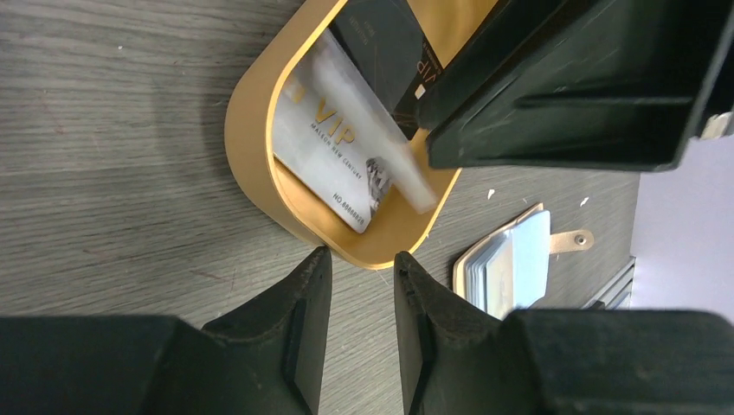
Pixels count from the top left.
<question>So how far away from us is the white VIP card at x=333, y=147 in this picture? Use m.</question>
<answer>0.173 m</answer>
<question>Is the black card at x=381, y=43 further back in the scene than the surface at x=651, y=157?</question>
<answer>Yes</answer>
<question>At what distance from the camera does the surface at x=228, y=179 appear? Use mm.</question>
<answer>155 mm</answer>
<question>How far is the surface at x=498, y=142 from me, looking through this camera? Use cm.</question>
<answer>13.2 cm</answer>
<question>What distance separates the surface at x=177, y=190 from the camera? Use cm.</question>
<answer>14.2 cm</answer>
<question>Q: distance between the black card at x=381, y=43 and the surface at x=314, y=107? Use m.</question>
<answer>0.055 m</answer>
